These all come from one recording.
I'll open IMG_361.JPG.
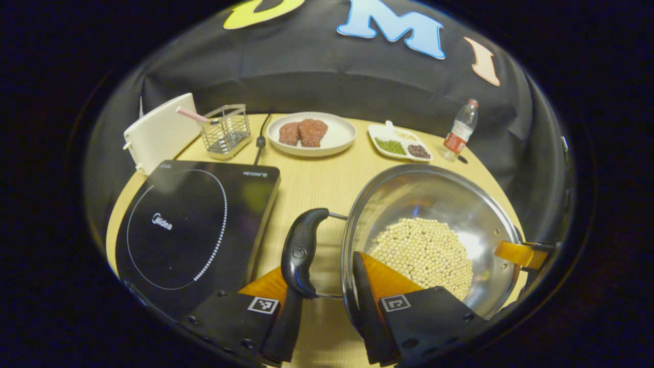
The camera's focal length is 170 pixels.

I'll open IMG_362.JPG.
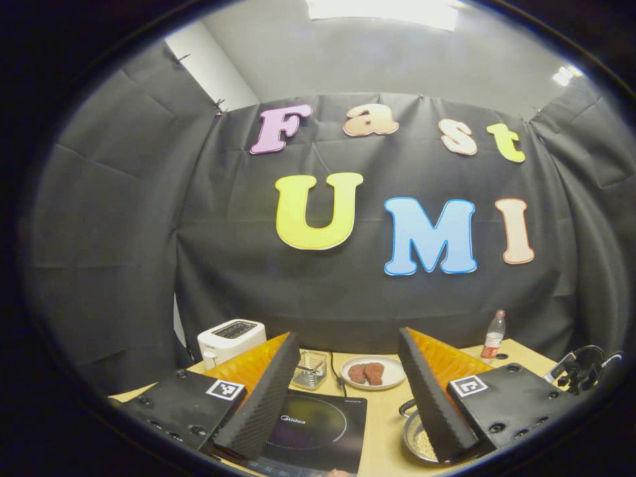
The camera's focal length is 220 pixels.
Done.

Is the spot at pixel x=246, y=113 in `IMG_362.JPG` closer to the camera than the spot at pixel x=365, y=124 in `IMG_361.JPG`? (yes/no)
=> No.
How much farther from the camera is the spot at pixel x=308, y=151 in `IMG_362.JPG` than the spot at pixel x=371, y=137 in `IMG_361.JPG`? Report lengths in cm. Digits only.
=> 51.5
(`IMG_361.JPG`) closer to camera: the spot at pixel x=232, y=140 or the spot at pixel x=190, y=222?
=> spot at pixel x=190, y=222
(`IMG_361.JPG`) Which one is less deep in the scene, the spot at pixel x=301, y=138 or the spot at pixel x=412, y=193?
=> spot at pixel x=412, y=193
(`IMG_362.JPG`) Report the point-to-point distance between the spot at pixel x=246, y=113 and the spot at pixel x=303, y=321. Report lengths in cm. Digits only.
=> 131.4
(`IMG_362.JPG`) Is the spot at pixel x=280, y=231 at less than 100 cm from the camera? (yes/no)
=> Yes.
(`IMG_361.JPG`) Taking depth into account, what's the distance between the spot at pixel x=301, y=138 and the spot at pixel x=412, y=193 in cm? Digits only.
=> 24.7
